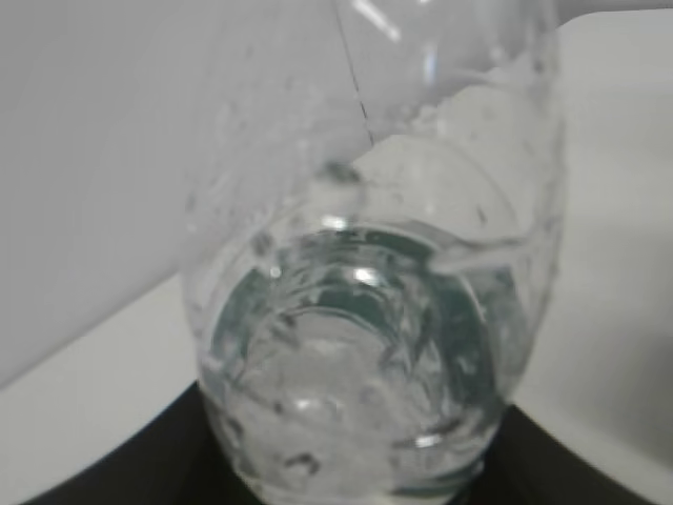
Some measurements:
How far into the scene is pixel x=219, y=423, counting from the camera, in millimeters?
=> 90 mm
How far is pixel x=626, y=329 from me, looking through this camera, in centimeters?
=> 24.8 cm
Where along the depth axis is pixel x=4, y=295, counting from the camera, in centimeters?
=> 34.8 cm
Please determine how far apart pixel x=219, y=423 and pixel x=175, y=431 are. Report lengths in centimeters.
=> 1.0 cm
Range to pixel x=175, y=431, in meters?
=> 0.082 m
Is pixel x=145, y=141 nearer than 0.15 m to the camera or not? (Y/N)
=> N
